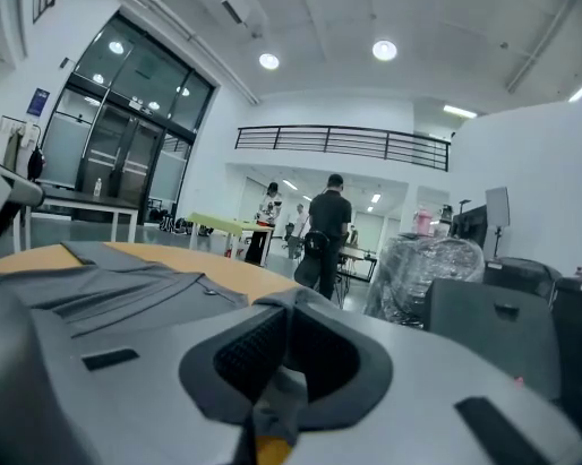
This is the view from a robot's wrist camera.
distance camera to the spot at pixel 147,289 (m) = 0.3
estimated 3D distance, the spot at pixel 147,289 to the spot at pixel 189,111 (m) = 5.5
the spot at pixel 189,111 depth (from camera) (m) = 3.7
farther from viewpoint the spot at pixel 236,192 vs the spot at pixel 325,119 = spot at pixel 236,192
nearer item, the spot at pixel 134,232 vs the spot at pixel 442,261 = spot at pixel 442,261
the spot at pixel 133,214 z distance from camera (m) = 1.3
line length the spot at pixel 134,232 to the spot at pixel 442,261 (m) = 2.5
